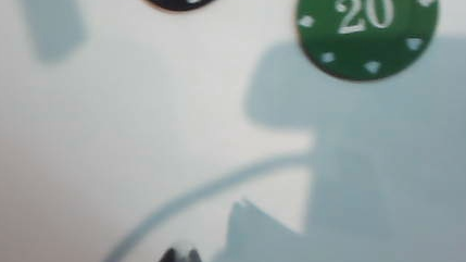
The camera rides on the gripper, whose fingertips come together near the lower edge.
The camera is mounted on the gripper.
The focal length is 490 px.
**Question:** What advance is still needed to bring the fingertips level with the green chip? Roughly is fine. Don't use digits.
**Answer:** sixty-five millimetres

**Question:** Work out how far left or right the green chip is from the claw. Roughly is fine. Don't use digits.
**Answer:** right: forty-seven millimetres

